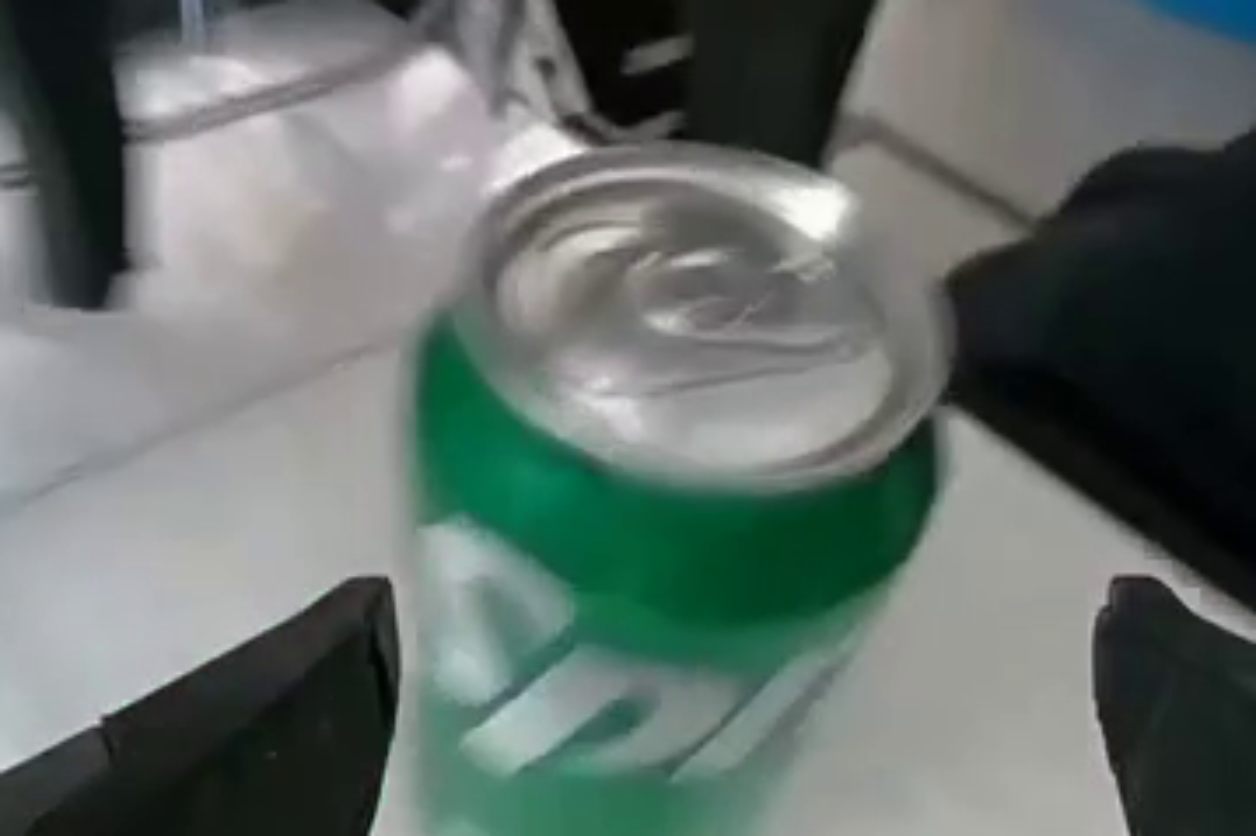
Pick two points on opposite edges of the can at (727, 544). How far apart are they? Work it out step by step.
Actual size ≈ 5.5 cm
Opposite edges: (415, 534), (915, 551)
Apparent size = sqrt((915 - 415)^2 + (551 - 534)^2) = 500 px
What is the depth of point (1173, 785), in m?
0.091
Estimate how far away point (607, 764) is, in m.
0.134
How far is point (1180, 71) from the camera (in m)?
2.490
